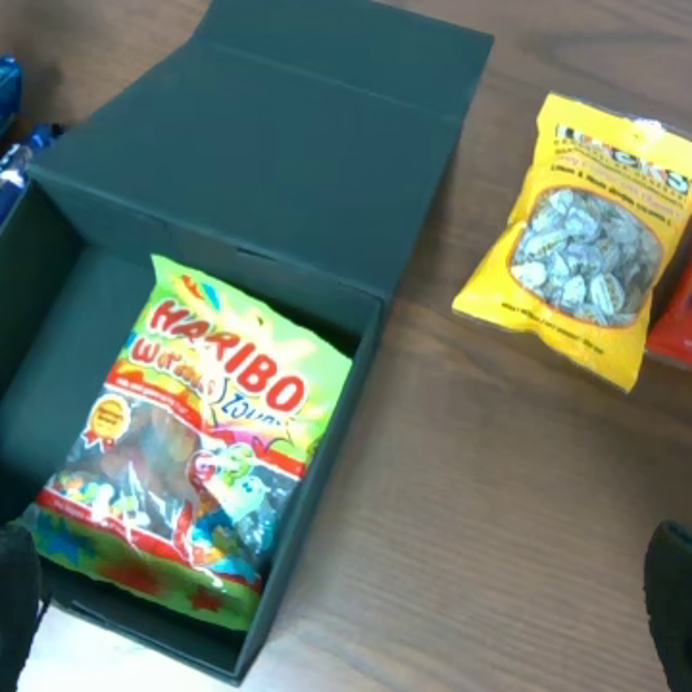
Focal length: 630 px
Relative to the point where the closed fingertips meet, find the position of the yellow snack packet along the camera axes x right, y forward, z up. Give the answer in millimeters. (132, 261, 70)
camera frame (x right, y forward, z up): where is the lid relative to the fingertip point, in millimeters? (-33, 277, 155)
